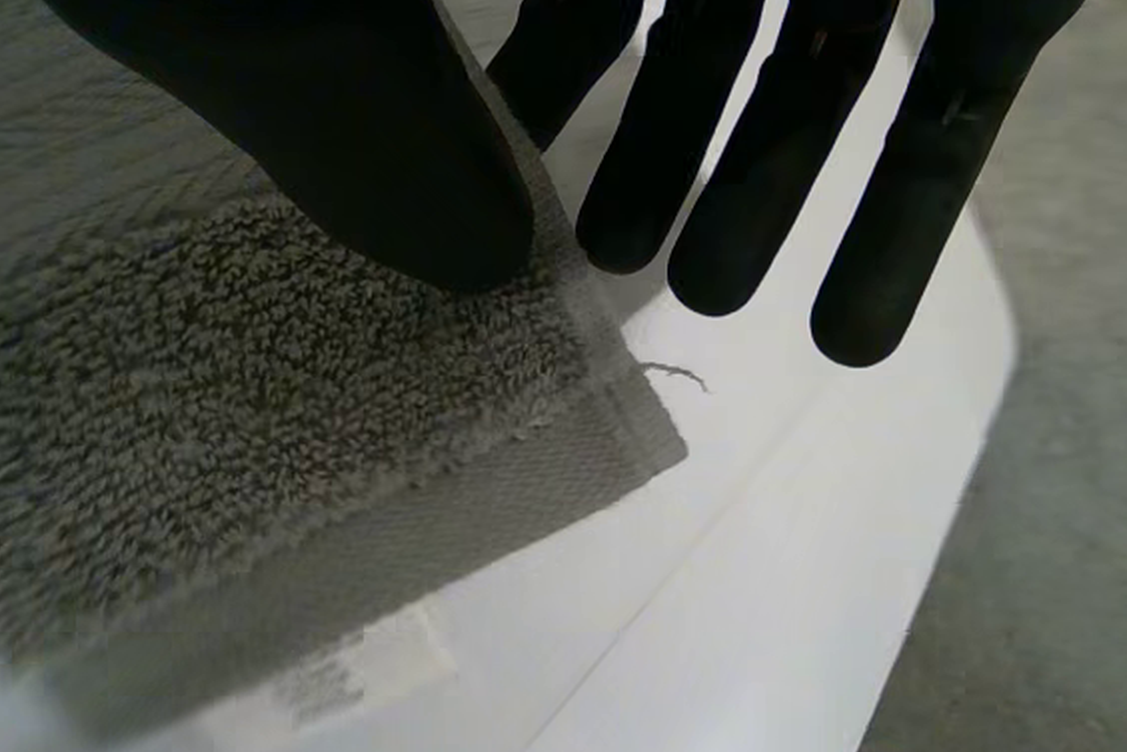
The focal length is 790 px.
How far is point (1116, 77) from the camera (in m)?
0.549
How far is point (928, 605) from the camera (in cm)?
80.1
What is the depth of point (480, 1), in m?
0.257
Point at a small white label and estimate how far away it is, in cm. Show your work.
Pixel: (382, 663)
Edges: (214, 742), (436, 637)
Apparent size = √((436 − 214)² + (742 − 637)²) = 246 px
Actual size ≈ 5.5 cm
Depth = focal length × actual size ÷ apparent size = 790 × 5.5 ÷ 246 = 17.7 cm
